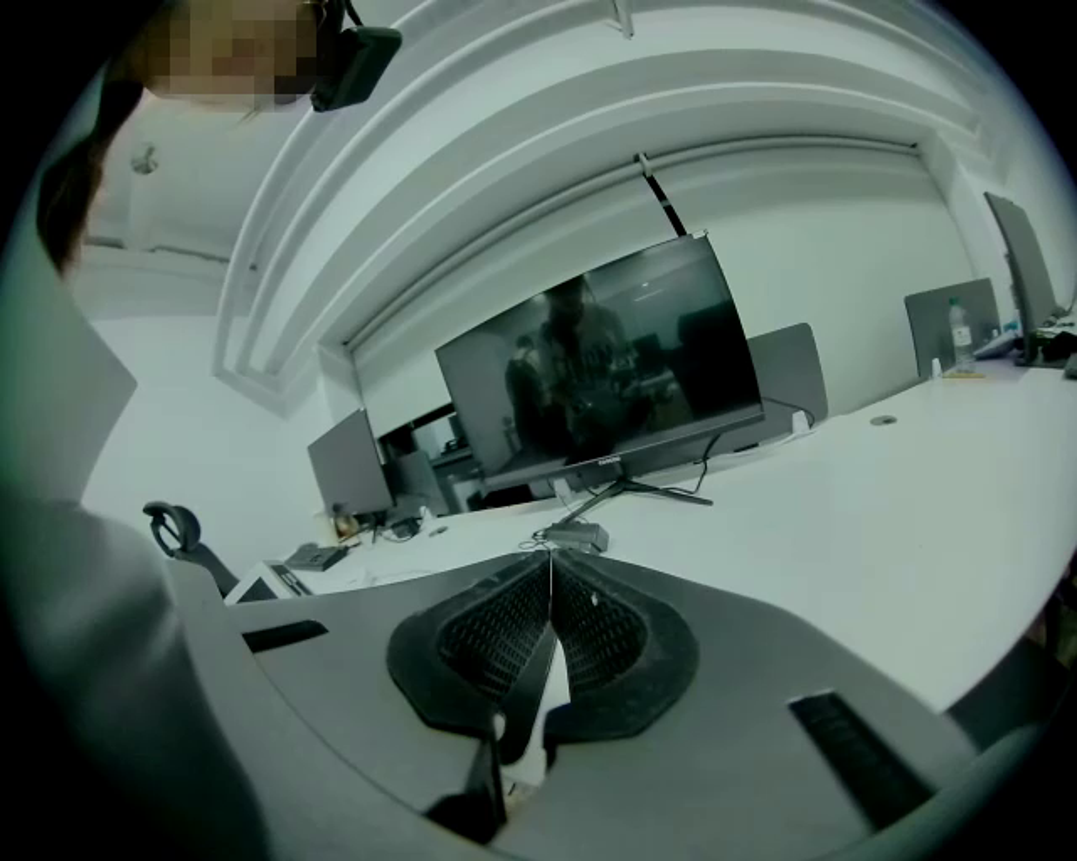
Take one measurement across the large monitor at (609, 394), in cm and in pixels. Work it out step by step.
Physical size: about 35.7 cm
Opposite edges: (566, 280), (634, 458)
Apparent size = sqrt((634 - 566)^2 + (458 - 280)^2) = 191 px
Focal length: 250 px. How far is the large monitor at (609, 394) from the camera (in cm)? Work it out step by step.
Distance = focal length * physical size / apparent size = 250 * 35.7 / 191 = 46.7 cm
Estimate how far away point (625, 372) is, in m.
0.434
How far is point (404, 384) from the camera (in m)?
1.123
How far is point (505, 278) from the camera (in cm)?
88.1
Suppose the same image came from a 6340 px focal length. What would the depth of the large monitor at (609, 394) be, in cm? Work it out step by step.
Distance = focal length * physical size / apparent size = 6340 * 35.7 / 191 = 1185.0 cm
